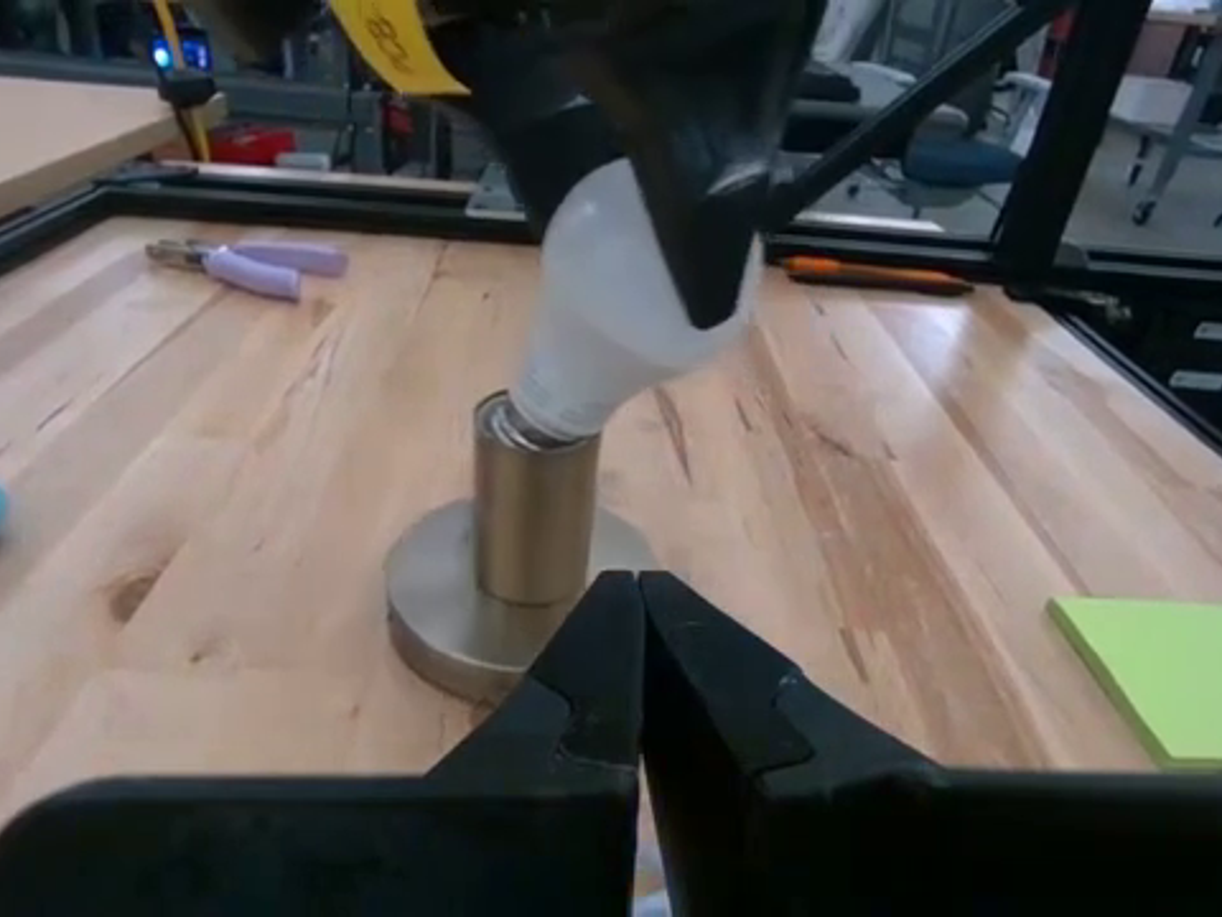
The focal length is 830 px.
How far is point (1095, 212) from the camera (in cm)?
340.2
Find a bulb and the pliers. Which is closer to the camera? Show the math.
Bulb: pixel (619, 342), depth ≈ 20.7 cm
Pliers: pixel (255, 266), depth ≈ 52.9 cm
Comparison: 20.7 < 52.9
Closer to the camera: bulb
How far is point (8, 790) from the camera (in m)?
0.221
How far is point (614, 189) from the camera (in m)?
0.201
